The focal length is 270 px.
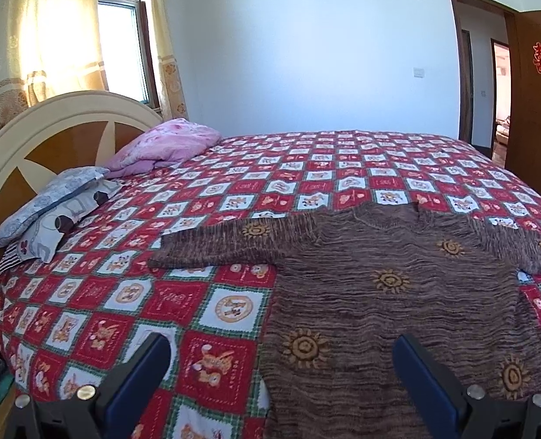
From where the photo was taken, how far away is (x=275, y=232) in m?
0.516

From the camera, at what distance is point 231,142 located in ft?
4.927

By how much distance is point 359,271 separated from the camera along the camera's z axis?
36.9 centimetres

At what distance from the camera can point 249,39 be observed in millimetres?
2035

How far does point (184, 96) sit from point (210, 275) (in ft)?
6.567

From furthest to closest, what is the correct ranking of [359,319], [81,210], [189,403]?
[81,210], [359,319], [189,403]

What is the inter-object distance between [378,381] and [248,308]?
19.3 centimetres

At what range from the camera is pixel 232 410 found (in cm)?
21.8

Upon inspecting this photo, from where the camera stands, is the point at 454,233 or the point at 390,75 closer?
the point at 454,233

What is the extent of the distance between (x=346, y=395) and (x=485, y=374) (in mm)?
168

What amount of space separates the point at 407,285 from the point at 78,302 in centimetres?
54.8

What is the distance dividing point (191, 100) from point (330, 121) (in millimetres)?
1303

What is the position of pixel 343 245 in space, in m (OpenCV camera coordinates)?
(0.125, 0.043, 0.443)

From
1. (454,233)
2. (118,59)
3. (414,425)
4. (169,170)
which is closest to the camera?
(414,425)

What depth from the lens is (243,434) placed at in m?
0.195

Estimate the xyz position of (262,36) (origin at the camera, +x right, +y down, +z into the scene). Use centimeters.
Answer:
(-8.4, -169.2, 200.9)

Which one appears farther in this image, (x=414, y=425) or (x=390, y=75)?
(x=390, y=75)

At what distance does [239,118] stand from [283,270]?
2272 mm

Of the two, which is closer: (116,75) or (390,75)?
(116,75)

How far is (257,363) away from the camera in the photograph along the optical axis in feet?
0.874

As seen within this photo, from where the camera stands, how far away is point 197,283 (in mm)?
393

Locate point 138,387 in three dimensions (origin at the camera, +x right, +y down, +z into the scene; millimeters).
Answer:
(-47, 56, 70)

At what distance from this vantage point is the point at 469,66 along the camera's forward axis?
277.0 centimetres
